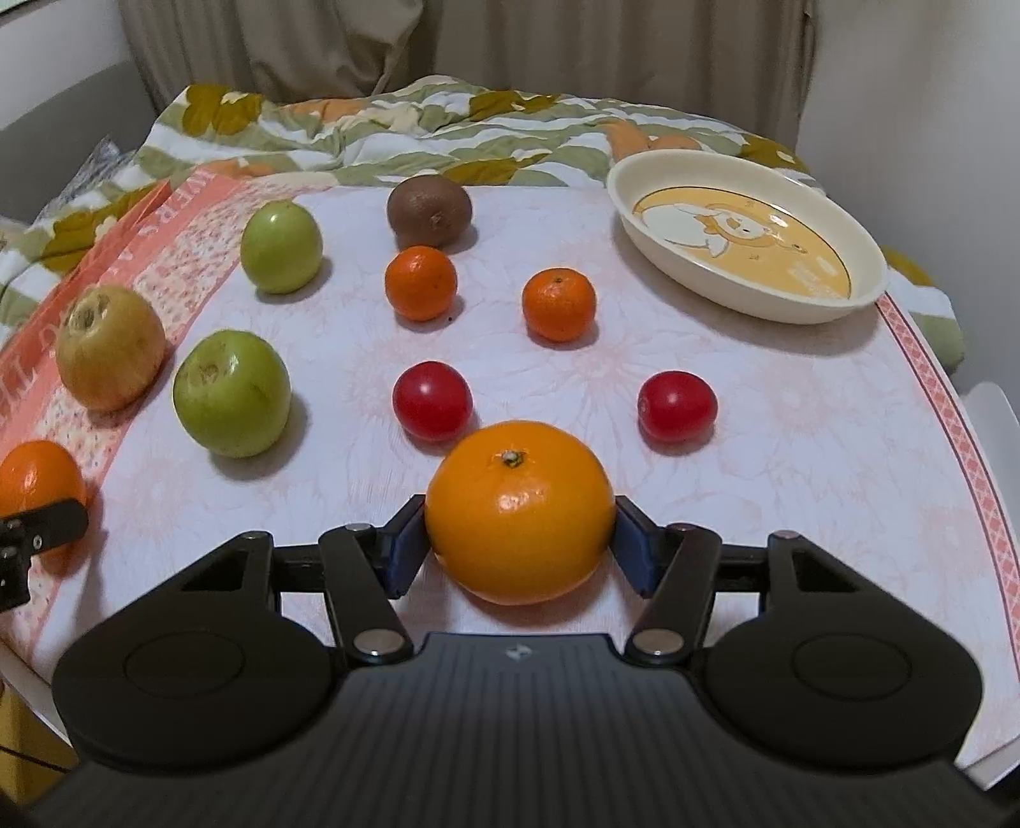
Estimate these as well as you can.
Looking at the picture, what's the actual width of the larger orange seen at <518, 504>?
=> 5.0 cm
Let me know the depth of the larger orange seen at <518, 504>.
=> 11.3 cm
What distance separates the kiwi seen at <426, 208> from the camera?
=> 26.3 cm
